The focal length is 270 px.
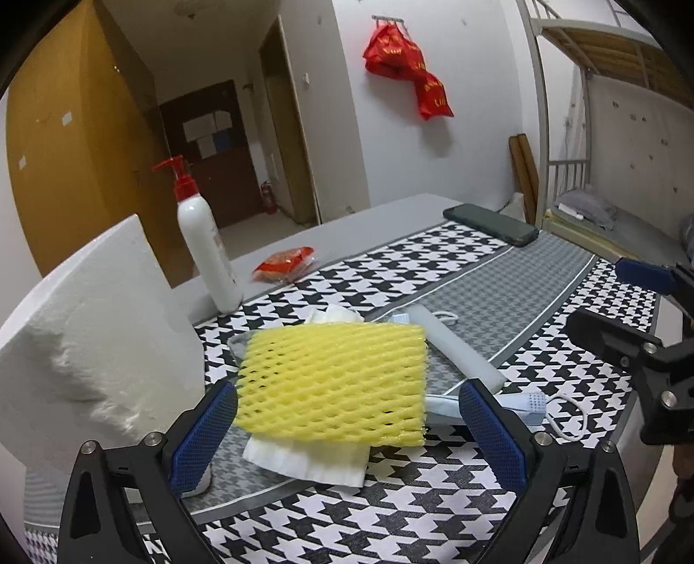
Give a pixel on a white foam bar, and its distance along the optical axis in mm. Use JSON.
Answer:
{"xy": [455, 348], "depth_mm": 196}

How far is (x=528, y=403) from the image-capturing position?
0.381 feet

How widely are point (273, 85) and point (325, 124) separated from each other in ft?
4.221

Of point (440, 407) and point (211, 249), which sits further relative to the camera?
point (211, 249)

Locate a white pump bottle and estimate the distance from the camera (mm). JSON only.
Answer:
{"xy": [205, 248], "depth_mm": 267}

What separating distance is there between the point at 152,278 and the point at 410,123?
4.814 ft

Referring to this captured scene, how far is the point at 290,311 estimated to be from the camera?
293mm

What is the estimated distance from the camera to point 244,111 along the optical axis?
9.529ft

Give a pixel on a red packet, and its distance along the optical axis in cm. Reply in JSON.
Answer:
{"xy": [284, 265], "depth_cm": 34.5}

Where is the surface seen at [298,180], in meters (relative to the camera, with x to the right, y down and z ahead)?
(-0.498, -1.057, 2.633)

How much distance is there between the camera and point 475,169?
1.593 meters

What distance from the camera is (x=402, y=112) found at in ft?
3.972

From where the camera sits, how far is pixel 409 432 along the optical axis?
0.358 feet

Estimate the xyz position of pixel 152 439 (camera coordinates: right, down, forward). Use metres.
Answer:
(-0.062, 0.048, 0.058)

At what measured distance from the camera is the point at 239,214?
11.509 feet

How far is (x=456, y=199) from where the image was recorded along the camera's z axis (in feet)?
5.326

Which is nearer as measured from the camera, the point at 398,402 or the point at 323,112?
the point at 398,402

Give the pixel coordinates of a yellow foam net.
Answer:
(332, 383)

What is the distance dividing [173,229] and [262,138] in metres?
1.681

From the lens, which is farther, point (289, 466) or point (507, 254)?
point (507, 254)

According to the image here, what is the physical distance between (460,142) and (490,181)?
44.4cm

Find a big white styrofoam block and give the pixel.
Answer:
(82, 326)
